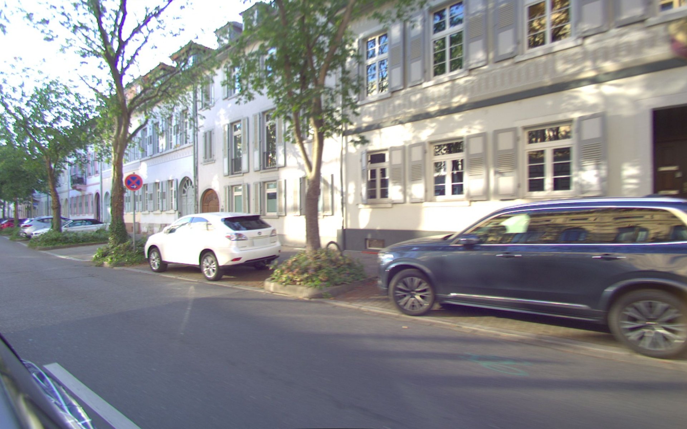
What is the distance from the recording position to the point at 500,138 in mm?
9123

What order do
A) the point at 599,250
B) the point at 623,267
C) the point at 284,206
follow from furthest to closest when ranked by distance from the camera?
1. the point at 284,206
2. the point at 599,250
3. the point at 623,267

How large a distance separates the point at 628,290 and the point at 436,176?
272 inches

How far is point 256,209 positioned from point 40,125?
15.4 metres

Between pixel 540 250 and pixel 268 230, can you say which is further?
pixel 268 230

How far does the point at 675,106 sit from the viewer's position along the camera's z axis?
7012 millimetres

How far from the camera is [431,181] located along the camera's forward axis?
1071cm

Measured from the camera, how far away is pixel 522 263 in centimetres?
465

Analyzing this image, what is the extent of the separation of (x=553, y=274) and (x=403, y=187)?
688cm

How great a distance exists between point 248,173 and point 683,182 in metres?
15.2

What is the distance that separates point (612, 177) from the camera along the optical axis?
25.1 feet

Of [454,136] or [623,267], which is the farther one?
[454,136]

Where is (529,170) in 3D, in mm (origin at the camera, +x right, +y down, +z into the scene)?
(4800, -1041, 8960)

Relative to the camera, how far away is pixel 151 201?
25272 mm

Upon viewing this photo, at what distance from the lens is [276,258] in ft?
31.4

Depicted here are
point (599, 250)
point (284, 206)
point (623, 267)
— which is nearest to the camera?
point (623, 267)

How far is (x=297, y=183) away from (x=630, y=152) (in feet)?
34.5

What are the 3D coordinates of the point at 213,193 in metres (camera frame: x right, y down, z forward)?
(-6.88, -1.05, 19.71)

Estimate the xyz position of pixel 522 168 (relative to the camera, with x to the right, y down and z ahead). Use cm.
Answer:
(457, -109, 887)

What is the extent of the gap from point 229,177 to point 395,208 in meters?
10.2

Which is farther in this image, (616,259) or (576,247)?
(576,247)

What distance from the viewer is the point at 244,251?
8.86 m

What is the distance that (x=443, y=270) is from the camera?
534cm
